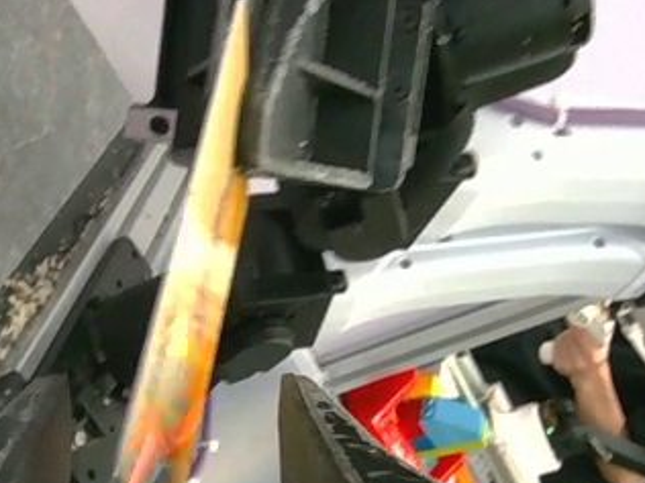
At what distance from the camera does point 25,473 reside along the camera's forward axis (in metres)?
0.099

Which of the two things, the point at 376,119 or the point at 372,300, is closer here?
the point at 376,119

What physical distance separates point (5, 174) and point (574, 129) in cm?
30.8

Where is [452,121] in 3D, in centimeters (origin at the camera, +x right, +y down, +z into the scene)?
(4.8, -4.6, 35.5)

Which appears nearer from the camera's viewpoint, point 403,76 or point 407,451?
point 403,76

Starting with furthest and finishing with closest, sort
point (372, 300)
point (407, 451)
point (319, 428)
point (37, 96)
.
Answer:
point (407, 451), point (37, 96), point (372, 300), point (319, 428)

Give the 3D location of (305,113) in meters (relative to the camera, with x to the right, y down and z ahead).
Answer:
(-0.005, -0.029, 0.208)

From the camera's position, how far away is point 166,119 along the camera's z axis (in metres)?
0.244

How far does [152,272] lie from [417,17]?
412 millimetres

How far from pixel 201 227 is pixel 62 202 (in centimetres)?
42.2

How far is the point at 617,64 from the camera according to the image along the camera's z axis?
0.771 m

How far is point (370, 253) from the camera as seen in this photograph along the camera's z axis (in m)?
0.384

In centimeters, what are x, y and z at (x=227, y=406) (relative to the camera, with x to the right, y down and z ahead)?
(-7.2, 12.4, 65.2)

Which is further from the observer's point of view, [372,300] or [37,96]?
[37,96]

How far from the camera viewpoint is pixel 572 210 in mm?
451

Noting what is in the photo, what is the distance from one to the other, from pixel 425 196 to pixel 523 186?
5.6cm

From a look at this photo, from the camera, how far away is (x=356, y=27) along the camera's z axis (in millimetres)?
232

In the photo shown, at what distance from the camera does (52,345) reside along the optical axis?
0.475 meters

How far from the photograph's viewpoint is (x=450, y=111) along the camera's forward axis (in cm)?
34.9

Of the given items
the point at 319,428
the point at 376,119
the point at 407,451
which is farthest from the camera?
the point at 407,451

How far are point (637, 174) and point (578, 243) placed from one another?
6.3 cm

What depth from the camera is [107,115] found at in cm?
66.6

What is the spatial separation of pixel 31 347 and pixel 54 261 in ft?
0.235
